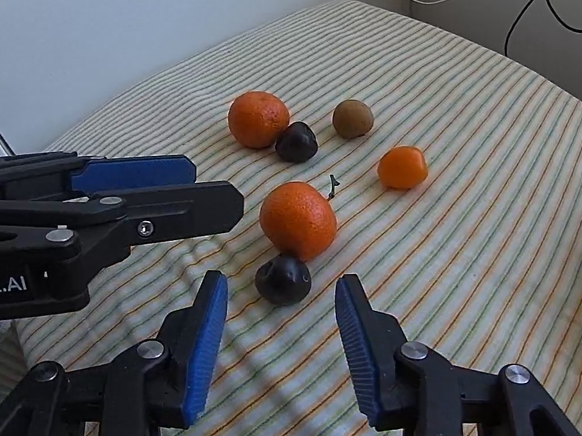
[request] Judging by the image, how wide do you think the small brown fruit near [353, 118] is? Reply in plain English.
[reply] Around 1.0 inches, I'd say.
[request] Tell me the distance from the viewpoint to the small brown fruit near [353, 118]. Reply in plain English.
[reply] 8.6 inches from the camera.
